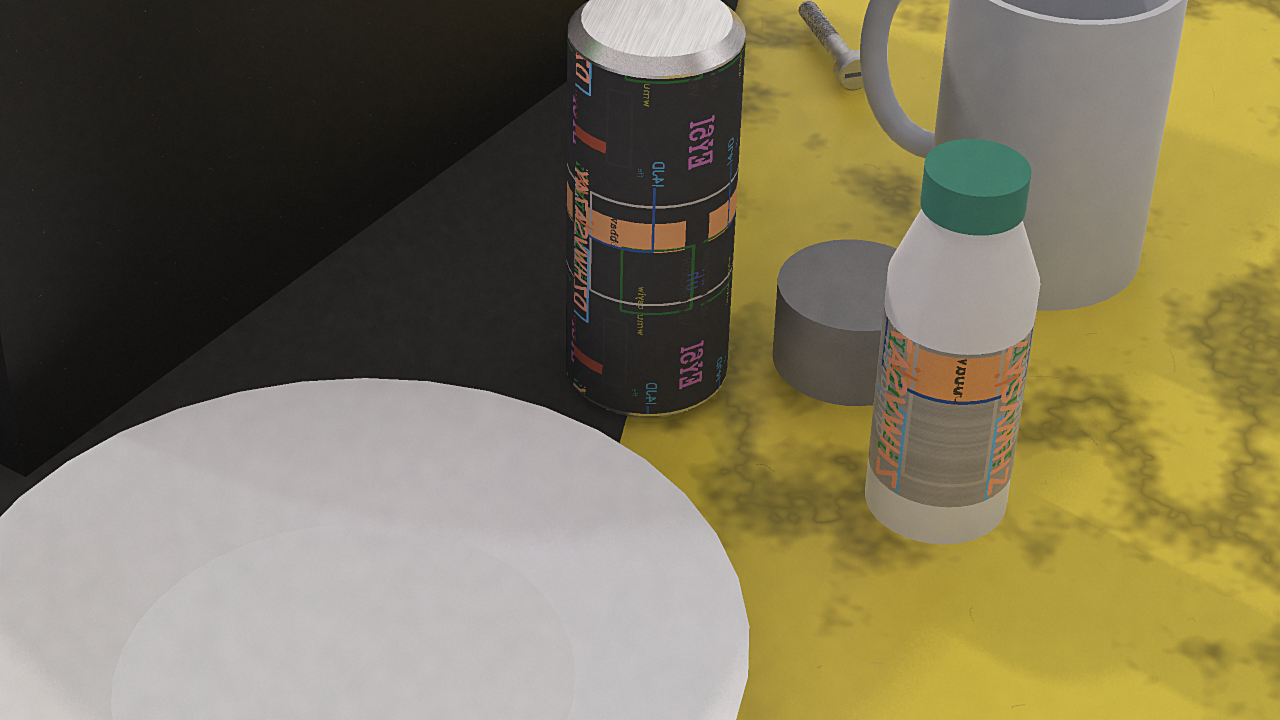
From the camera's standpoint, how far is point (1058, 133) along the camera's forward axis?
30.77 inches

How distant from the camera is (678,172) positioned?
2.327 feet

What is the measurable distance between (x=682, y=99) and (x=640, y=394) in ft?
0.359

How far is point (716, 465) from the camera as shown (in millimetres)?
755

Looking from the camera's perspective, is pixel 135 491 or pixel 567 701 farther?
pixel 135 491

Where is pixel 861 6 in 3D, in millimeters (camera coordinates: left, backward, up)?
(-92, -994, 147)

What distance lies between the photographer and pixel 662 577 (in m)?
0.687

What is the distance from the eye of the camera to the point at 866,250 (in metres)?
0.798

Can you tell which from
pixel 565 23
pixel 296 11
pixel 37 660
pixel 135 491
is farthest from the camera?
pixel 565 23

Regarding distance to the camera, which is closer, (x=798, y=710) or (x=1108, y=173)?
(x=798, y=710)

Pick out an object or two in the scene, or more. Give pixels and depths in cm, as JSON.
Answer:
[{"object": "can", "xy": [651, 200], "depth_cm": 71.4}, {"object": "cylinder", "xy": [832, 319], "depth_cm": 76.6}]

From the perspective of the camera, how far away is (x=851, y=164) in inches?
35.30

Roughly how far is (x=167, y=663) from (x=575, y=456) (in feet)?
0.450

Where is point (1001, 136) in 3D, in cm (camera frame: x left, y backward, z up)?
(-12.0, -79.0, 7.4)

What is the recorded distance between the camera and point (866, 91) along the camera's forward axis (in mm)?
858

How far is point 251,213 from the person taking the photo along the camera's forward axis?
791 mm

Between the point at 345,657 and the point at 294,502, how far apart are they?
66mm

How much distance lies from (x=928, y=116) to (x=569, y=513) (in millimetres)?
287
